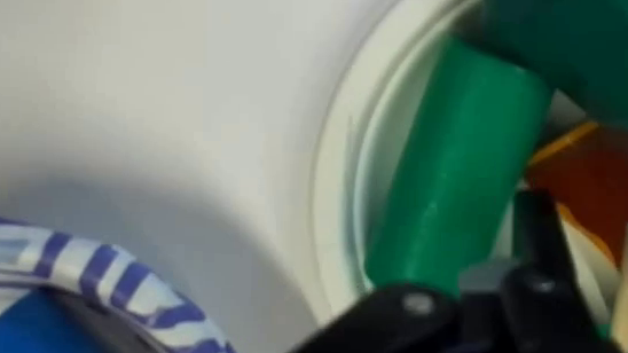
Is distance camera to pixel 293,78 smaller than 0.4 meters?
yes
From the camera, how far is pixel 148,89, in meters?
Close to 0.242 meters.
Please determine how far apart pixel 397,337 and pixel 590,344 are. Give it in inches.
Straight line: 1.0 inches.
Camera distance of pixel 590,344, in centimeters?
That's 10.0 centimeters.
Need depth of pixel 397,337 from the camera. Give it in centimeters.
Somewhere near 11.2 centimeters.
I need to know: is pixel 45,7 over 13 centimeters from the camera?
yes
